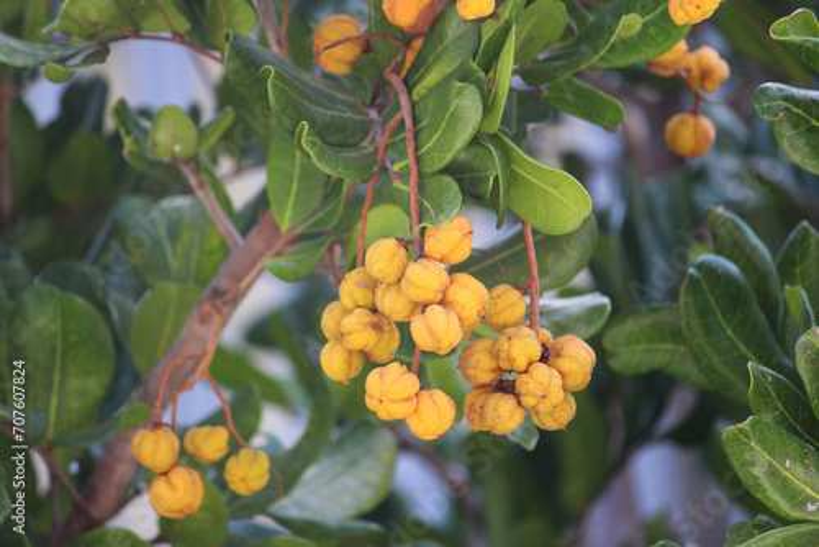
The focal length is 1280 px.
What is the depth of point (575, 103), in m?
0.60
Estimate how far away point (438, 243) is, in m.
0.49
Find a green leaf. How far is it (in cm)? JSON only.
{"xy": [61, 357], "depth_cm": 68.2}
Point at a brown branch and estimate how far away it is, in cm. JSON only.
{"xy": [533, 279], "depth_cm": 52.4}
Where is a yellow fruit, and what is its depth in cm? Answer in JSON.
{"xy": [392, 392], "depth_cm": 49.4}
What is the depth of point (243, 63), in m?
0.55
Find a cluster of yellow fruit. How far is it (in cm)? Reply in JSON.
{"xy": [185, 480], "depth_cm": 58.1}
